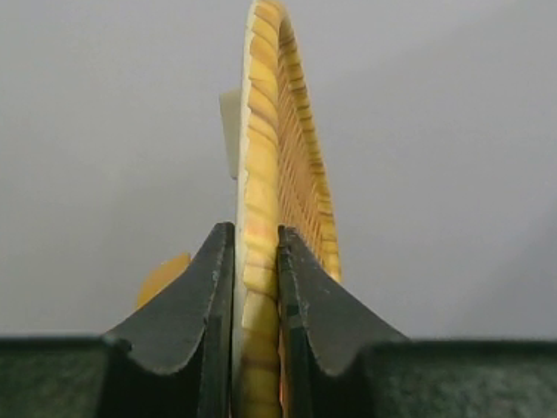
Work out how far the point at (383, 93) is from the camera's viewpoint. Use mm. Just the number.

497

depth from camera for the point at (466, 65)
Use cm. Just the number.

50.2

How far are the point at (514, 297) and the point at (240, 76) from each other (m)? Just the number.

0.377

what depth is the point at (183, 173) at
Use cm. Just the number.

49.1

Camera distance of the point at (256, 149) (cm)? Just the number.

13.6

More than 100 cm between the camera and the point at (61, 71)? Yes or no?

no

